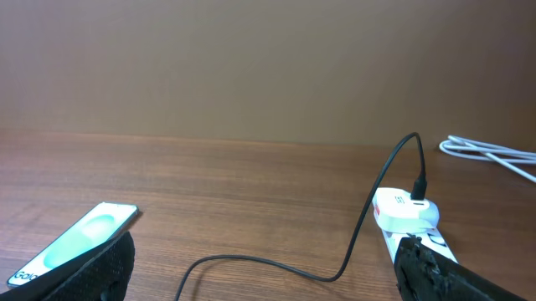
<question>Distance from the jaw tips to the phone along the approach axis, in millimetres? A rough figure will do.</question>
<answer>225 millimetres.</answer>
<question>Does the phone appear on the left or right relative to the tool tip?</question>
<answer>Left.</answer>
